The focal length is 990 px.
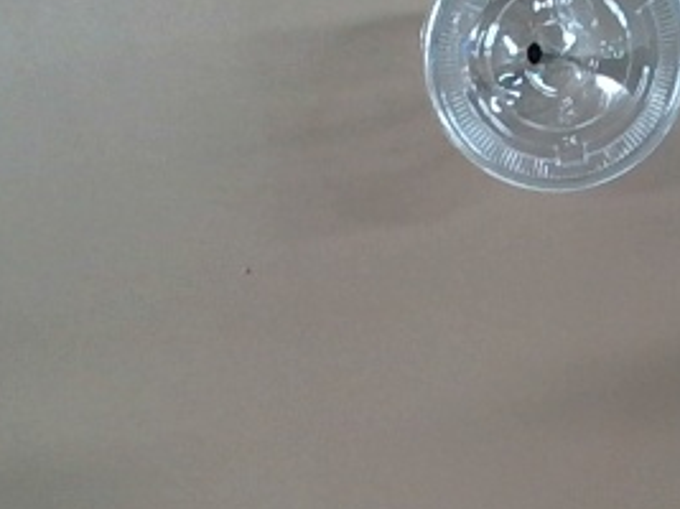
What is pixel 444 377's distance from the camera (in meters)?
0.54

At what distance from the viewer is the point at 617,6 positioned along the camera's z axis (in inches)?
13.92

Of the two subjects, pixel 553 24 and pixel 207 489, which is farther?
pixel 207 489

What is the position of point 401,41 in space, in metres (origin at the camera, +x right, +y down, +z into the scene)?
(0.032, -0.105, 0.498)

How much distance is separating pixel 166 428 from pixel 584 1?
1.085 ft

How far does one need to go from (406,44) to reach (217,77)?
0.10 meters

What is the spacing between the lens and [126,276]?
0.54m

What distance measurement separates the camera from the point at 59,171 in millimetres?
528

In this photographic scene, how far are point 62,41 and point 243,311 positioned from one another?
16.1 cm

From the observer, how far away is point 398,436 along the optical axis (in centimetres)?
54.5

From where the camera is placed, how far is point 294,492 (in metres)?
0.56

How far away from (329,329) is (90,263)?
0.424ft

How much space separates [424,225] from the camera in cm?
51.8

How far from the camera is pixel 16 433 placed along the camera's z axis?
1.848 ft

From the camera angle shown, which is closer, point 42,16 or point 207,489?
point 42,16

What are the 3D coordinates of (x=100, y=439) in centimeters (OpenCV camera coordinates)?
(-13.1, 10.3, 56.0)

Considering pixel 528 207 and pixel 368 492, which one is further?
pixel 368 492
